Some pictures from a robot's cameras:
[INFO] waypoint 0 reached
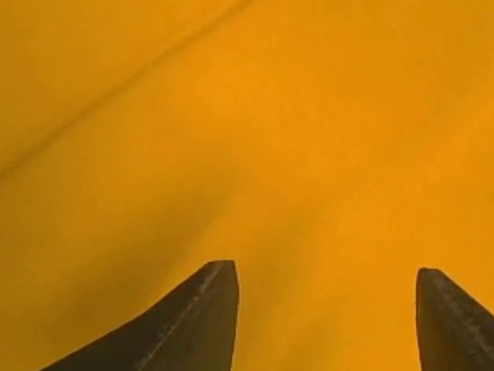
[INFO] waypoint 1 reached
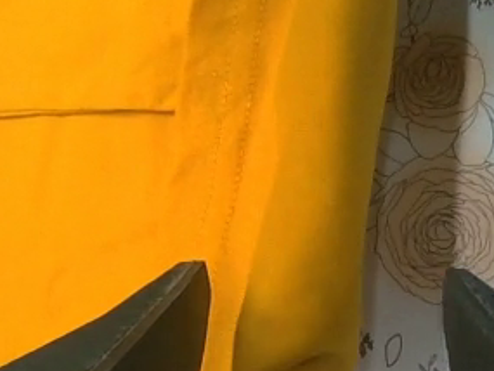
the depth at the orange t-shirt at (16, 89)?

25 centimeters

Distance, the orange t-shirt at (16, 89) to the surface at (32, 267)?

6 centimeters

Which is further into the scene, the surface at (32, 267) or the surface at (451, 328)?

The surface at (32, 267)

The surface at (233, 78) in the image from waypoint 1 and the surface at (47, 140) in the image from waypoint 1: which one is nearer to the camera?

The surface at (233, 78) in the image from waypoint 1

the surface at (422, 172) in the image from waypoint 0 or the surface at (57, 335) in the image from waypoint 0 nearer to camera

The surface at (57, 335) in the image from waypoint 0

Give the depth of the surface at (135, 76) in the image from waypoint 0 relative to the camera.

19 centimeters

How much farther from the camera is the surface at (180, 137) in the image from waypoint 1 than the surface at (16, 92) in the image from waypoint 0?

4 centimeters

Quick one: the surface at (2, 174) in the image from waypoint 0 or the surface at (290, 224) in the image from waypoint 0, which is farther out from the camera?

The surface at (290, 224) in the image from waypoint 0

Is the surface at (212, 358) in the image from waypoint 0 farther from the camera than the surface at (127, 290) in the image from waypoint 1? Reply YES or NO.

NO

